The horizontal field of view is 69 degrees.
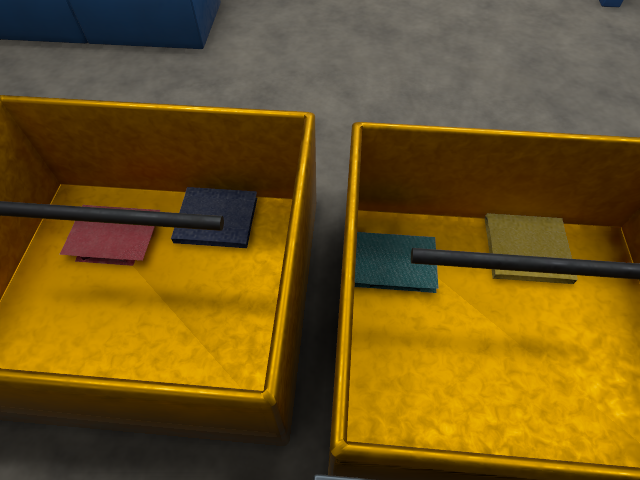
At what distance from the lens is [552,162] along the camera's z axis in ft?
7.415

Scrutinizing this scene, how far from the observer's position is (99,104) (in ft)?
7.469

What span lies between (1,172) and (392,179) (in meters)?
2.002

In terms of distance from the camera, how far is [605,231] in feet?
8.578

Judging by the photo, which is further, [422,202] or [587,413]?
[422,202]

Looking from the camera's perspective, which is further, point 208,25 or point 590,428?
point 208,25

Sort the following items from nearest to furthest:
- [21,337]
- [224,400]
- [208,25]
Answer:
[224,400] < [21,337] < [208,25]

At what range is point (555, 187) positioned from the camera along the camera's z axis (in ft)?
7.891

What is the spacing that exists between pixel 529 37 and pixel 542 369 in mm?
2828

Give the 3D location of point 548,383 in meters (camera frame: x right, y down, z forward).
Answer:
(1.059, 0.665, 2.141)

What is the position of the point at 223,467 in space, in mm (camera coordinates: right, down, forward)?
(-419, 988, 2005)

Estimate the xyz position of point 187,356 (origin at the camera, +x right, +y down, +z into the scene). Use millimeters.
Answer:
(-637, 560, 2219)

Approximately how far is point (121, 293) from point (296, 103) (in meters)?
1.778

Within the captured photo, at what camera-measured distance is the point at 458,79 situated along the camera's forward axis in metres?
3.460

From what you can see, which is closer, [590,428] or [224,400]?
[224,400]

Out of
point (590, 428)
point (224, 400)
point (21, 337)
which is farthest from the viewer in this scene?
point (21, 337)

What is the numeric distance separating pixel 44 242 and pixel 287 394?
1.720 m

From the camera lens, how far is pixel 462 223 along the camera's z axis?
2649mm

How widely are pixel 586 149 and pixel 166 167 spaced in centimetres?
216.7

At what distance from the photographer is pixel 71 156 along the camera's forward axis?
8.537ft

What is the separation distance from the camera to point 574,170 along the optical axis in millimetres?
2292

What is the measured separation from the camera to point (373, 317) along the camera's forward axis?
7.637 feet

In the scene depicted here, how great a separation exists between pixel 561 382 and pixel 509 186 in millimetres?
993
